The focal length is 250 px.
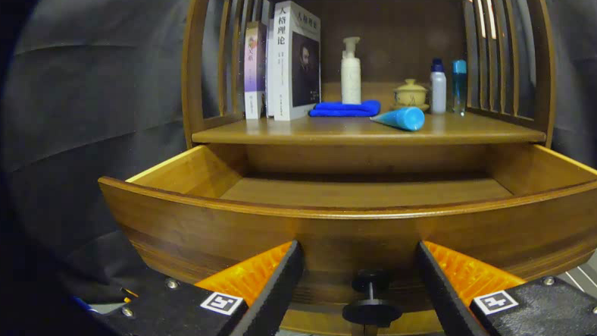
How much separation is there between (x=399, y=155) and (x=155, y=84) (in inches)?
36.57

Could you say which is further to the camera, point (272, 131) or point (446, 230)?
point (272, 131)

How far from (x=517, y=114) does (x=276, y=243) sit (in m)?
0.442

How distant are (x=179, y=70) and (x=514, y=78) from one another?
3.692 ft

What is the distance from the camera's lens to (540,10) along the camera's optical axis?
0.142 meters

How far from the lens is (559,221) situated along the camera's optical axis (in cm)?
10.4

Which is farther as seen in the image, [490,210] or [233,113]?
[233,113]

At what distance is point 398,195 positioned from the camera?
0.355 metres

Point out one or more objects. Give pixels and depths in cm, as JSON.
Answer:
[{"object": "wooden drawer", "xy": [364, 221], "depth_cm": 13.9}]

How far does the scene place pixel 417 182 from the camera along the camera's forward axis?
0.393m

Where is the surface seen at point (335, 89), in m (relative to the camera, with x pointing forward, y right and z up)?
(0.624, 0.092, 0.239)

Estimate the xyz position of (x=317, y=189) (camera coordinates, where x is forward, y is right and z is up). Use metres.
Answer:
(0.412, 0.030, -0.041)

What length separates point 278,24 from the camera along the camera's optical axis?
1.333ft

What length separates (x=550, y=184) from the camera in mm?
188

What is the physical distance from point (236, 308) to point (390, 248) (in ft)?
0.339

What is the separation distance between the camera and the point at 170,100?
890 mm

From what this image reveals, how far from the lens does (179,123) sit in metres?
0.936

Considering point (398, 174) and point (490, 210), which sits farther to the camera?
point (398, 174)
